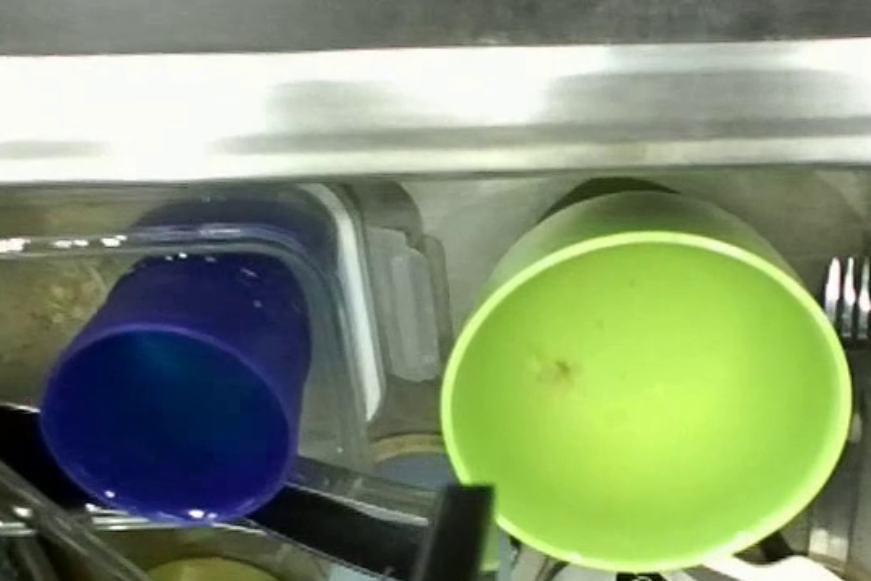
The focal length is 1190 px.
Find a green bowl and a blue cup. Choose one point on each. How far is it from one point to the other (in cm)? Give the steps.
Green bowl: at (643, 406), depth ≈ 47.7 cm
Blue cup: at (174, 387), depth ≈ 43.7 cm
Difference in the image plane ≈ 17.4 cm
Depth difference = 47.7 - 43.7 = 4.0 cm
Straight-line distance = sqrt(difference in the image plane^2 + depth difference^2) = sqrt(17.4^2 + 4.0^2) = 17.9 cm
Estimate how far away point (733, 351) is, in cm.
45.6
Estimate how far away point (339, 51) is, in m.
0.32
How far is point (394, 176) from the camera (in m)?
0.33
